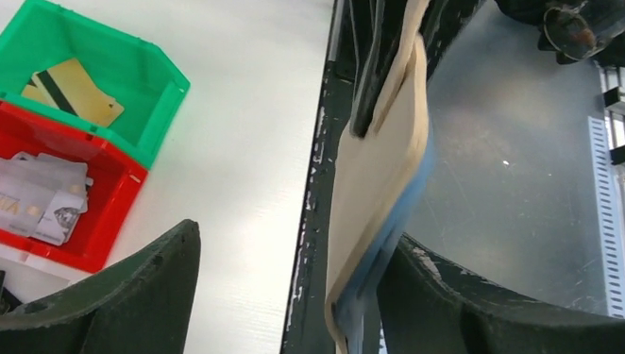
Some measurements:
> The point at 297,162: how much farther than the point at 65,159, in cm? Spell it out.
Nine centimetres.
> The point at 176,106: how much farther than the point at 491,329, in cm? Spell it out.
Forty centimetres.
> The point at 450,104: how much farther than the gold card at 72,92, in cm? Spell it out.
Eighteen centimetres.
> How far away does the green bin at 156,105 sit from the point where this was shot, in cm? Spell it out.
Forty-five centimetres.
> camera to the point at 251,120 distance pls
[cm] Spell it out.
Fifty-three centimetres.
